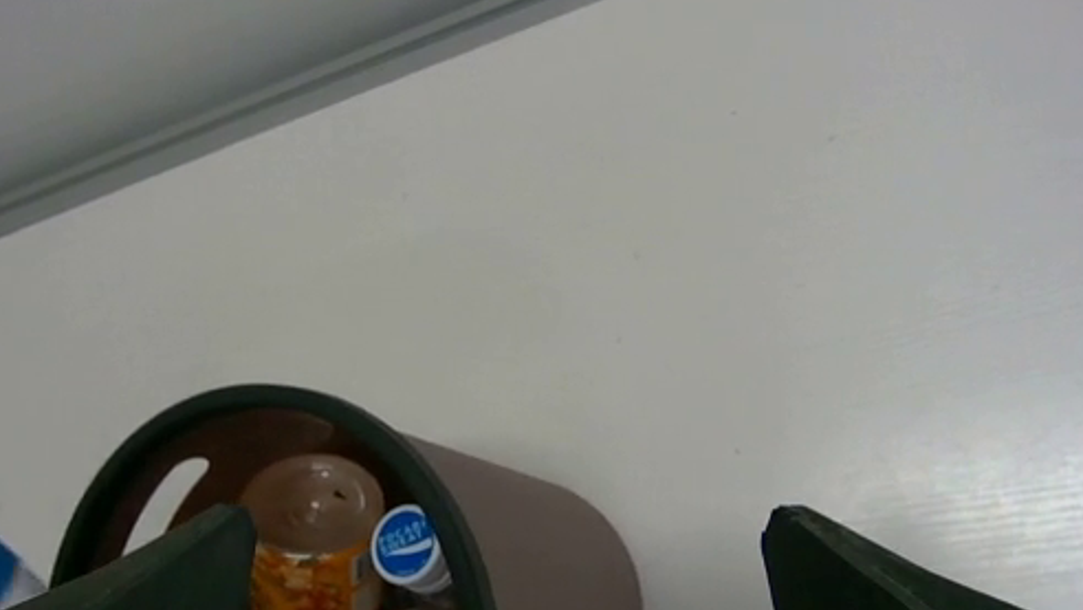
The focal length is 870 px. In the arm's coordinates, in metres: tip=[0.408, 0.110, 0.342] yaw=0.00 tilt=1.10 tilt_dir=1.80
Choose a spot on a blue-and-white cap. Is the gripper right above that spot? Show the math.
Blue-and-white cap: at (401, 545)
Spot straight below the gripper: (785, 556)
Error right in the picture ≈ -0.107 m
Error up in the picture ≈ 0.003 m
Picture right, in the arm's axes = (cos(yaw), sin(yaw)) = (cos(0.00), sin(0.00)) = (1.000, 0.000)
Picture up, in the arm's axes = (-sin(yaw), cos(yaw)) = (0.000, 1.000)
Move = error right · picture right + error up · picture up = -0.107 · (1.000, 0.000) + 0.003 · (0.000, 1.000) = (-0.107, 0.003) m
Goal = tip + move = (0.408, 0.110) + (-0.107, 0.003) = (0.301, 0.113) m
Distance to move = √((-0.107)² + 0.003²) = 0.107 m
Lined up (within 0.02 m)? 0.107 ≥ 0.02, so no
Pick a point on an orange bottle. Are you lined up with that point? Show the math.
Orange bottle: at (313, 562)
Spot straight below the gripper: (785, 556)
Error right in the picture ≈ -0.163 m
Error up in the picture ≈ -0.002 m
Picture right, in the arm's axes = (cos(yaw), sin(yaw)) = (cos(0.00), sin(0.00)) = (1.000, 0.000)
Picture up, in the arm's axes = (-sin(yaw), cos(yaw)) = (0.000, 1.000)
Move = error right · picture right + error up · picture up = -0.163 · (1.000, 0.000) + (-0.002) · (0.000, 1.000) = (-0.163, -0.002) m
Goal = tip + move = (0.408, 0.110) + (-0.163, -0.002) = (0.245, 0.108) m
Distance to move = √((-0.163)² + (-0.002)²) = 0.163 m
Lined up (within 0.02 m)? 0.163 ≥ 0.02, so no
